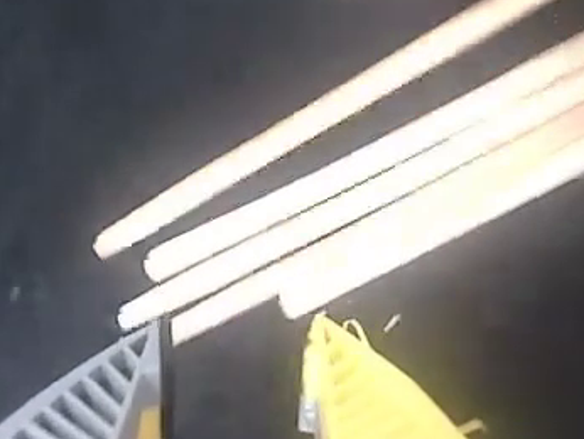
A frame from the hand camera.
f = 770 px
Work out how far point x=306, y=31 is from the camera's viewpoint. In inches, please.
Approximately 5.8 inches.

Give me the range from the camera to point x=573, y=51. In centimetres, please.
Approximately 15.2 centimetres.

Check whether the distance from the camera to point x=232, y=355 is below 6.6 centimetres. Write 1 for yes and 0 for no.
0

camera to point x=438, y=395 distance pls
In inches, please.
Approximately 6.5 inches.

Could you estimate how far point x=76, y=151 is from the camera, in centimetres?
Approximately 15.0 centimetres.

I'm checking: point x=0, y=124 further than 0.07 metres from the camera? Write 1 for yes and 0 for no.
1

